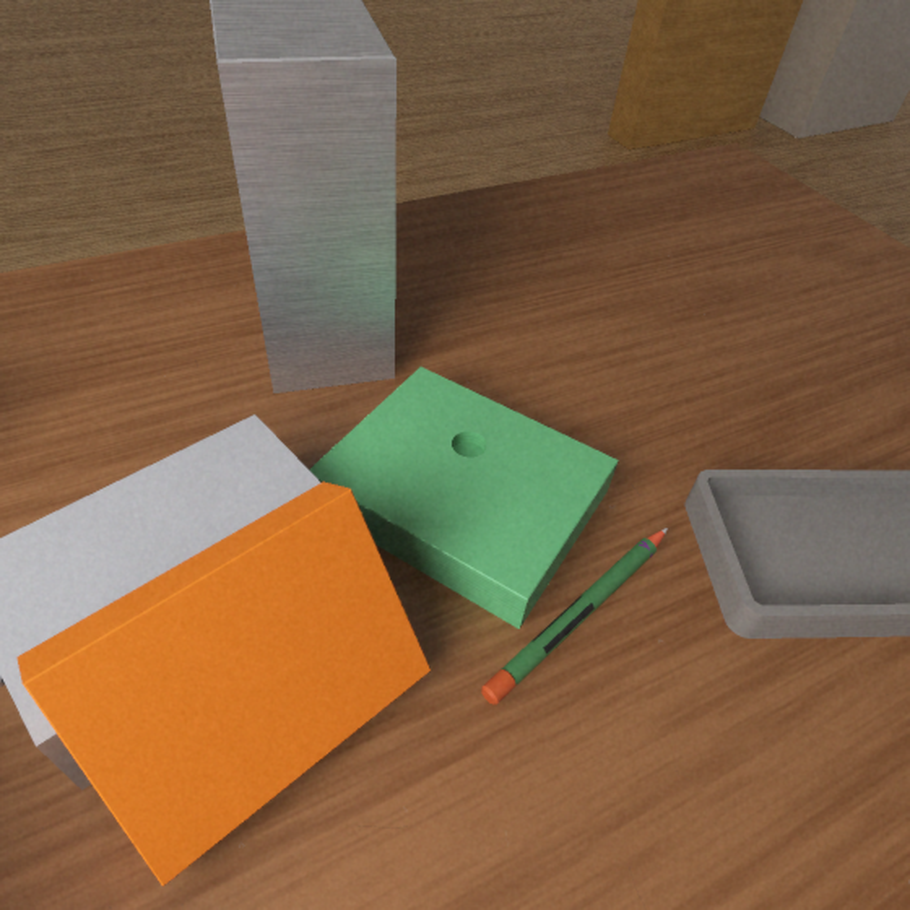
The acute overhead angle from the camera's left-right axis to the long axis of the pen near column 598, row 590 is 44 deg.
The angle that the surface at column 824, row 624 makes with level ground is 90 deg.
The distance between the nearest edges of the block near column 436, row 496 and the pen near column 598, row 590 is 0.8cm.
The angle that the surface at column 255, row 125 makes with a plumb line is 0 deg.
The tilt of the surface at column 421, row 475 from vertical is 90 deg.
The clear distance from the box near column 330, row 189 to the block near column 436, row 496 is 2.0cm.
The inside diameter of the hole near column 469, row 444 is 1.6cm.
